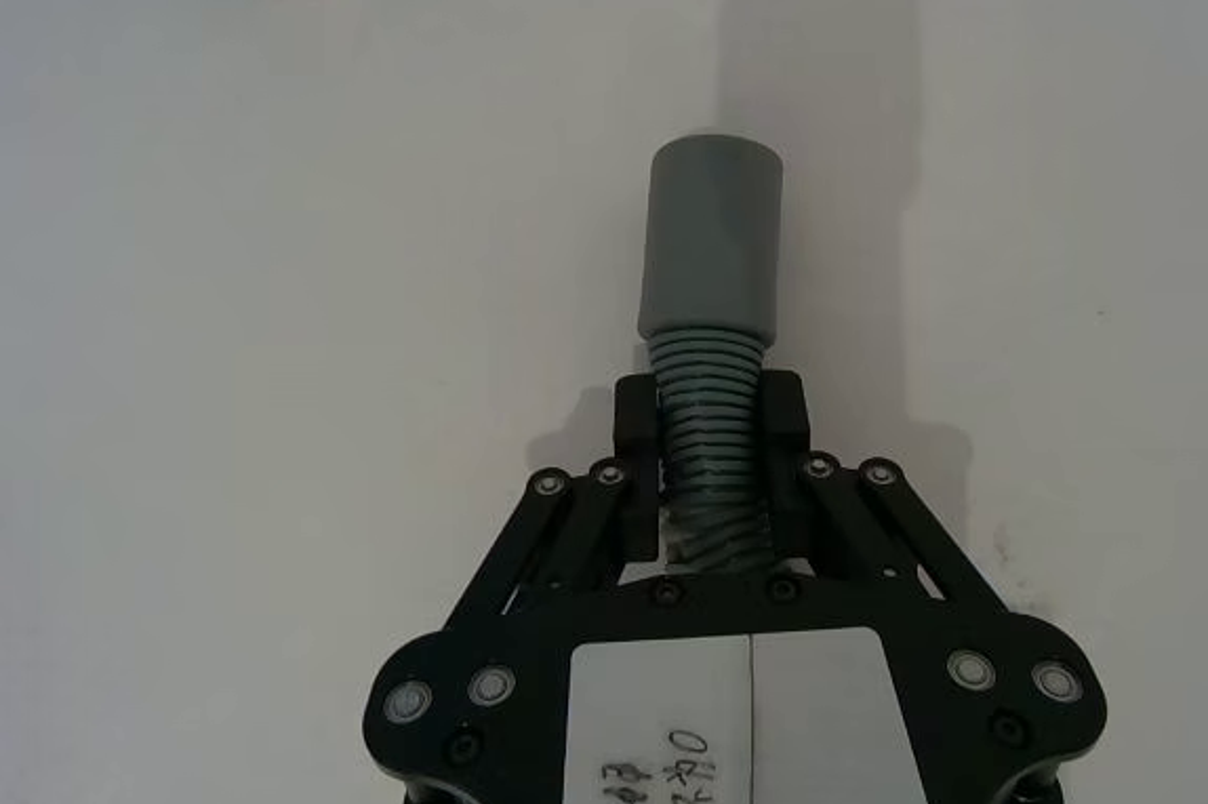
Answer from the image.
Prompt: What's the plain cuff's width (m)? No need to be exact. Use a full sentence.
Response: A grasp on the plain cuff requires a jaw opening of about 0.03 meters.

Prompt: How far is the plain cuff from where the picture was taken (m)? No need to be exact. Use a full sentence.
Response: The photo places the plain cuff at a depth of 0.18 meters.

